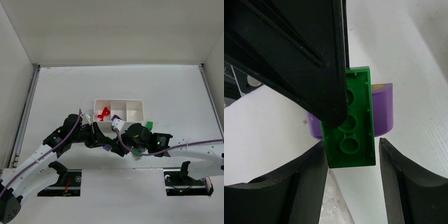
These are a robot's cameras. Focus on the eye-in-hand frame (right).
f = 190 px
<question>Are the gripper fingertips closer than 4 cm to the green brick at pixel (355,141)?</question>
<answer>yes</answer>
